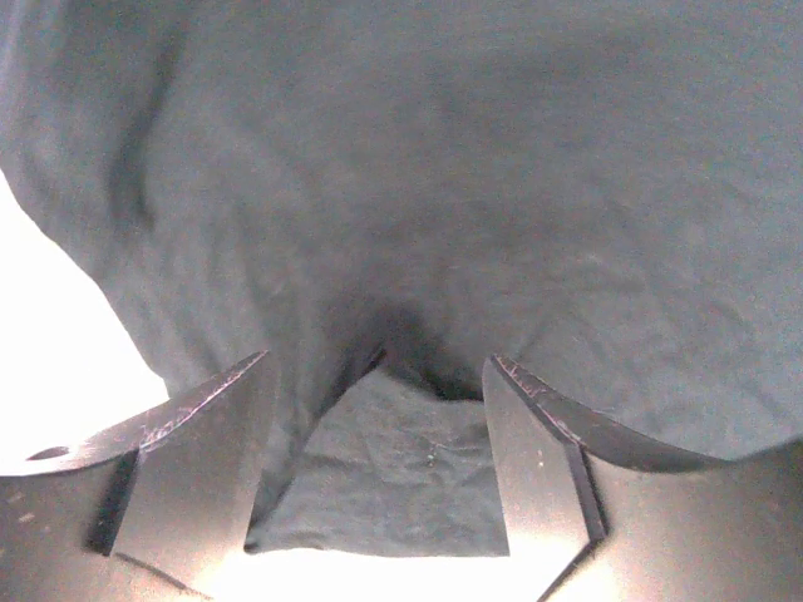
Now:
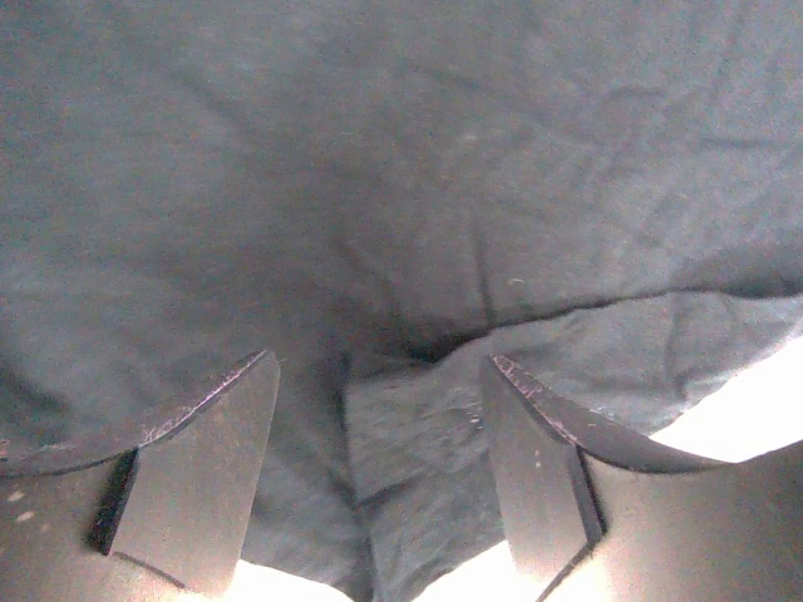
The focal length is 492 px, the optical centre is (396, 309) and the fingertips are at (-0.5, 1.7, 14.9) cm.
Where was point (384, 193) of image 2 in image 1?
[502, 252]
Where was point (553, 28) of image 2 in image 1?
[711, 226]
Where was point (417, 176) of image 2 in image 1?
[536, 257]
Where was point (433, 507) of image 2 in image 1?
[350, 495]
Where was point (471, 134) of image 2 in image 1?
[598, 258]
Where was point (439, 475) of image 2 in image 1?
[372, 476]
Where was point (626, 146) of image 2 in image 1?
[694, 348]
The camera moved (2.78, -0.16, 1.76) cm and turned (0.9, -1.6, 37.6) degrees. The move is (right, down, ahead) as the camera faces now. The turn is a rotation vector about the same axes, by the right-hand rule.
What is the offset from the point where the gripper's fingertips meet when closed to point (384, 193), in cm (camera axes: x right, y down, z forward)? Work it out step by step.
In image 1: (502, 252)
Lens distortion: small
Without the rotation = (502, 252) rotated by (-0.9, 1.6, -37.6) degrees = (461, 202)
Parallax in x = 461 − 384 = 77 px
Pixels from centre = 461 − 396 = 65 px
Depth = (focal length × move right − pixels from centre × move ahead) ÷ parallax = (492 × 2.78 − 65 × 1.76) ÷ 77 = (1367.76 − 114.4) ÷ 77 = 1253.36 ÷ 77 = 16.3 cm
Right of the camera = (x − centre x) × depth ÷ focal length = (384 − 396) × 16.3 ÷ 492 = -0.4 cm
Down from the camera = (y − centre y) × depth ÷ focal length = (193 − 309) × 16.3 ÷ 492 = -3.8 cm
Offset = (right, down, depth) − fingertips = (-0.4, -3.8, 16.3) − (-0.5, 1.7, 14.9) = (0.1, -5.5, 1.4) cm
Would closing now pinch that exact spot? no
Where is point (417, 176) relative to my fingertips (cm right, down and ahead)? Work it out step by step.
In image 1: (536, 257)
Lens distortion: small
Without the rotation = (536, 257) rotated by (-0.9, 1.6, -37.6) degrees = (491, 185)
Parallax in x = 491 − 417 = 74 px
Pixels from centre = 491 − 396 = 95 px
Depth = (focal length × move right − pixels from centre × move ahead) ÷ parallax = (492 × 2.78 − 95 × 1.76) ÷ 74 = (1367.76 − 167.2) ÷ 74 = 1200.56 ÷ 74 = 16.2 cm
Right of the camera = (x − centre x) × depth ÷ focal length = (417 − 396) × 16.2 ÷ 492 = 0.7 cm
Down from the camera = (y − centre y) × depth ÷ focal length = (176 − 309) × 16.2 ÷ 492 = -4.4 cm
Offset = (right, down, depth) − fingertips = (0.7, -4.4, 16.2) − (-0.5, 1.7, 14.9) = (1.2, -6.1, 1.3) cm
Would closing now pinch that exact spot? no
